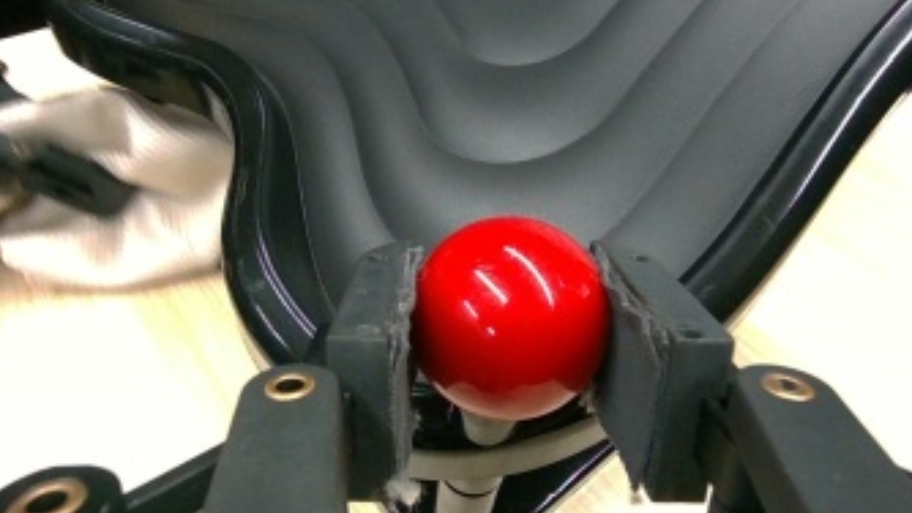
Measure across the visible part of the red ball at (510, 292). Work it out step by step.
Physical size ≈ 3.2 cm
Edge pixels: (510, 216), (510, 418)
Size in the image = 418 − 216 = 202 px
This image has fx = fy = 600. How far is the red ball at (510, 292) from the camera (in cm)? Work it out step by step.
Distance = focal length × physical size ÷ size in the image = 600 × 3.2 ÷ 202 = 9.5 cm
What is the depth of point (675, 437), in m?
0.077
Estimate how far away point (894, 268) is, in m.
0.293
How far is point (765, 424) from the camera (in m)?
0.063
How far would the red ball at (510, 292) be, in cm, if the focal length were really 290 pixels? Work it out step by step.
Distance = focal length × physical size ÷ size in the image = 290 × 3.2 ÷ 202 = 4.6 cm
